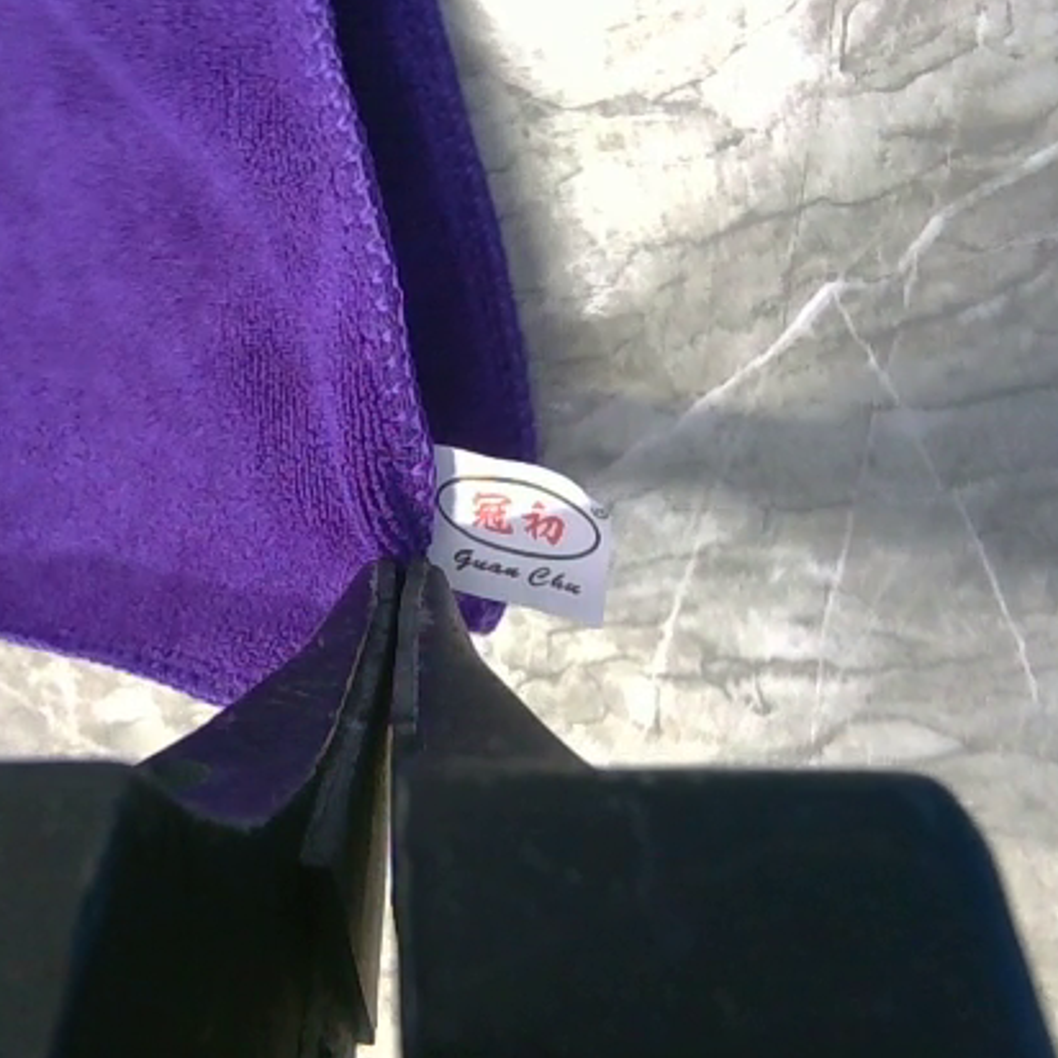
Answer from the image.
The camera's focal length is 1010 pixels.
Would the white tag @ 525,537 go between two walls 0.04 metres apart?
Yes
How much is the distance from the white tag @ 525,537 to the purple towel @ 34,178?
0.114 metres
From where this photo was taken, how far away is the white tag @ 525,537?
0.145 metres
